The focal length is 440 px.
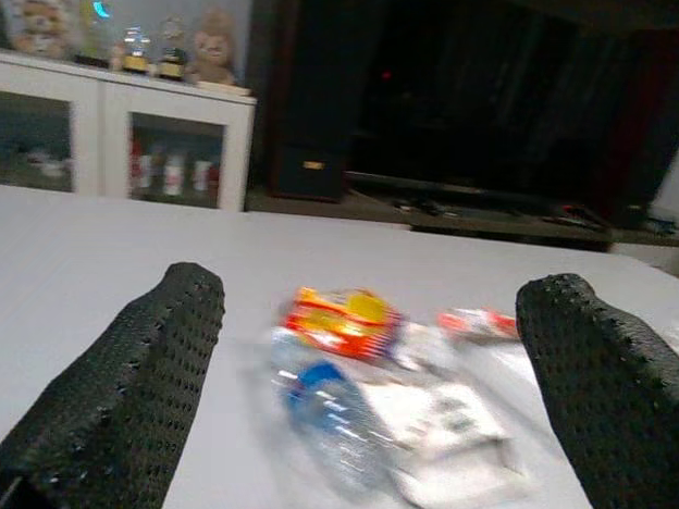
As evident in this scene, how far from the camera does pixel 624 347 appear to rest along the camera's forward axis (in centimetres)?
6.9

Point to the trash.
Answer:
(374, 375)

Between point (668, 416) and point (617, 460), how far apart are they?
1.4cm

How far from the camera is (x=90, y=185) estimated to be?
1.13 metres

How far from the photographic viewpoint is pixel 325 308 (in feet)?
1.63

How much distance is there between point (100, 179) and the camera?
1.13 m

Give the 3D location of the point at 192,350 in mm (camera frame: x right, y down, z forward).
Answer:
(-28, 18, 83)

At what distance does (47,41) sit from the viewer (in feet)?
3.84

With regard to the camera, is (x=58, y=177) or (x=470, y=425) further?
(x=58, y=177)

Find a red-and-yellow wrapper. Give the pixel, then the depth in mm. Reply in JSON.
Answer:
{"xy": [337, 321], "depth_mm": 479}

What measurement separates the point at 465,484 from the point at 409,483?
0.148 ft

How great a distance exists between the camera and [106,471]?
0.06m

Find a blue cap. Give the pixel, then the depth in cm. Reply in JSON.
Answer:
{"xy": [319, 373], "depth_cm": 34.7}

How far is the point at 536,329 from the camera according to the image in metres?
0.09

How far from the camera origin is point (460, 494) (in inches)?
12.52

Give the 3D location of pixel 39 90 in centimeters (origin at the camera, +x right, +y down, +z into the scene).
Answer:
(-69.3, -37.9, 101.1)

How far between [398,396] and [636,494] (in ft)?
1.06

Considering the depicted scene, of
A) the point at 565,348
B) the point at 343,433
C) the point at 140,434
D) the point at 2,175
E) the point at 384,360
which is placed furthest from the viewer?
the point at 2,175

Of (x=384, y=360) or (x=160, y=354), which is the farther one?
(x=384, y=360)

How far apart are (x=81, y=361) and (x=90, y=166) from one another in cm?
122.7
